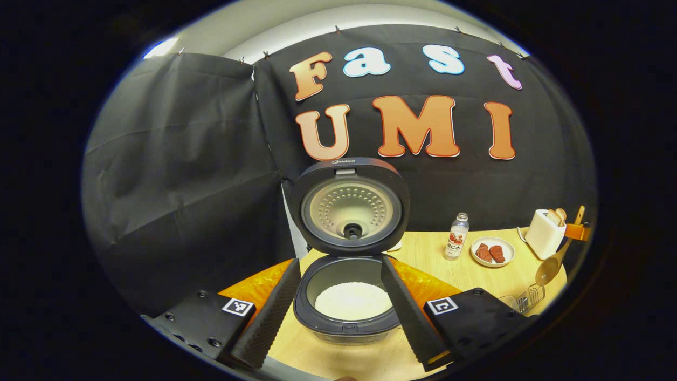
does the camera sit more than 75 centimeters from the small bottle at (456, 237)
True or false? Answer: false
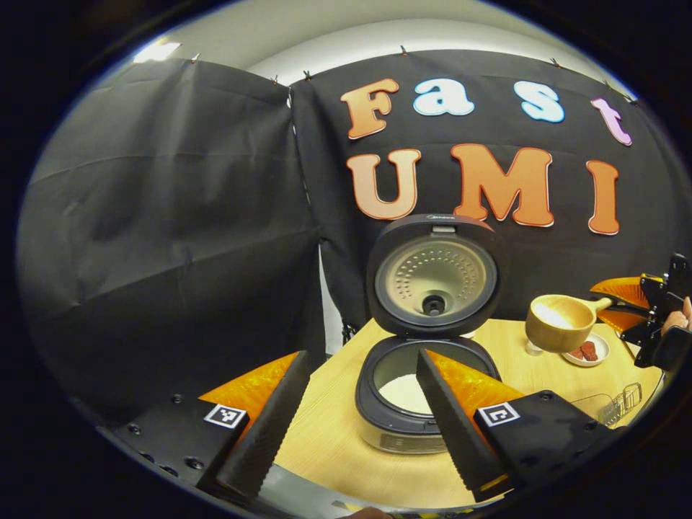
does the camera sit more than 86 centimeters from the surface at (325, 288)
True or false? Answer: true
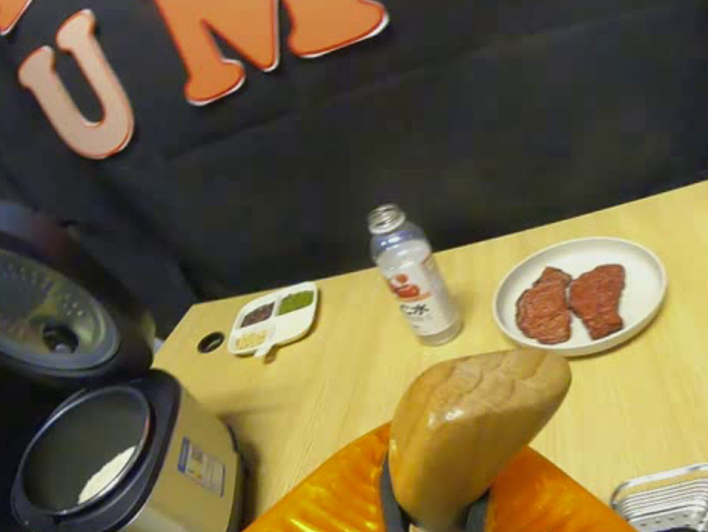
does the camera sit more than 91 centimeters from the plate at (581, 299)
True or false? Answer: false
